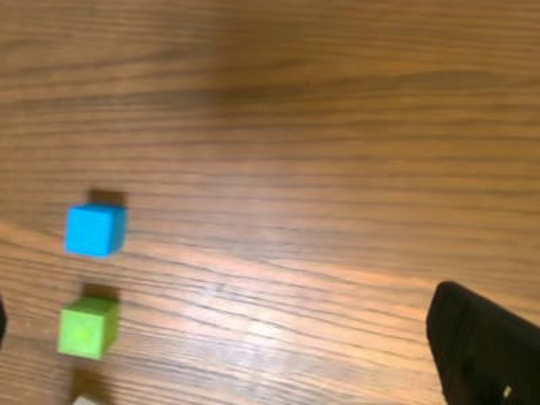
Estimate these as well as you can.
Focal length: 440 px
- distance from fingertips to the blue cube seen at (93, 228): 172 mm
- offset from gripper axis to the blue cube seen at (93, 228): 72 mm left; 79 mm down
